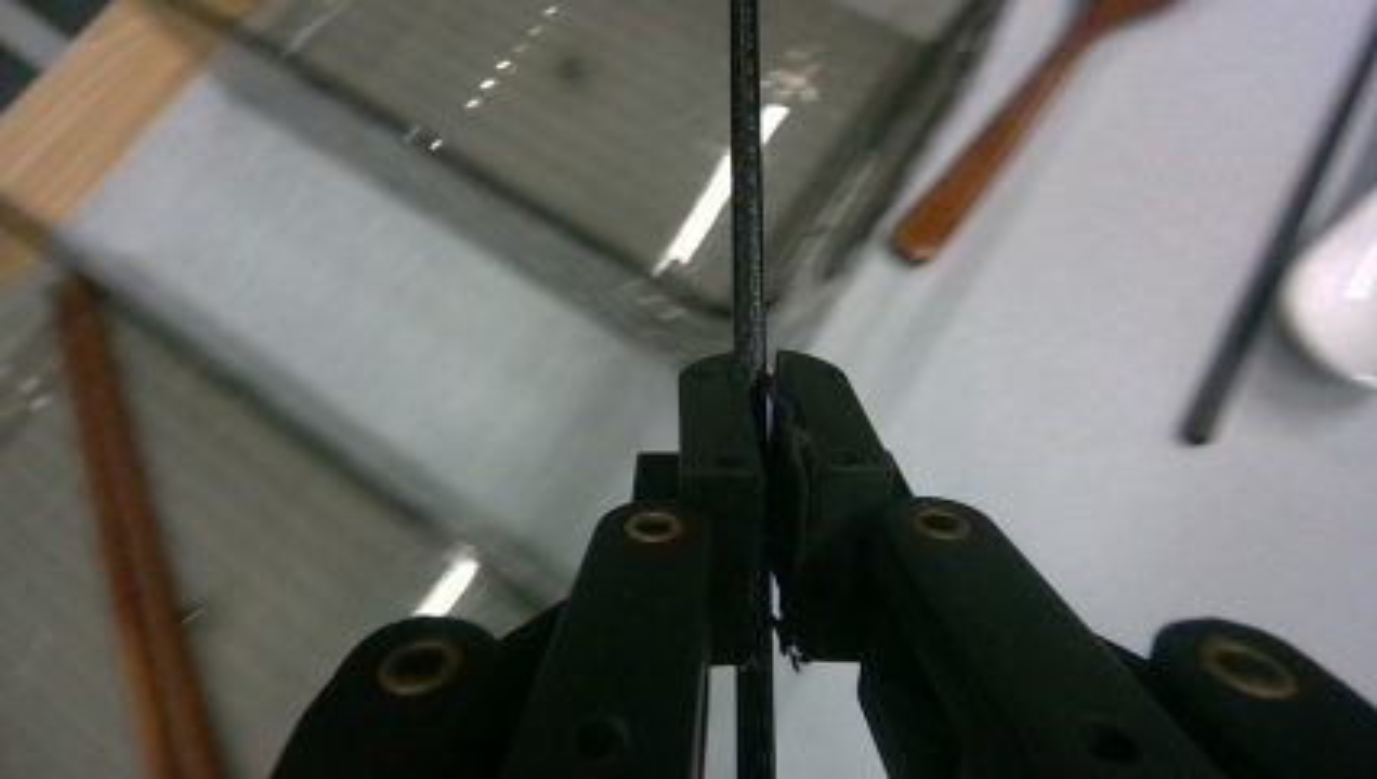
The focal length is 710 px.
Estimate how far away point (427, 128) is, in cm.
26.3
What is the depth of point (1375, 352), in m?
0.193
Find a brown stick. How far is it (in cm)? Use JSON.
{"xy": [115, 488], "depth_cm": 23.2}
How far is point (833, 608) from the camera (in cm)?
7.6
